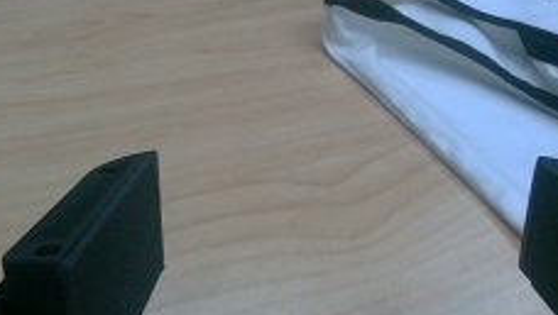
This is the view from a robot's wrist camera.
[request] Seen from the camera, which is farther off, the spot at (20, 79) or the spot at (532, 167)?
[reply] the spot at (20, 79)
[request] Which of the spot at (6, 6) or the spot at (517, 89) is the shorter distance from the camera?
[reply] the spot at (517, 89)
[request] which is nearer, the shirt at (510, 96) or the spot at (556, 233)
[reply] the spot at (556, 233)
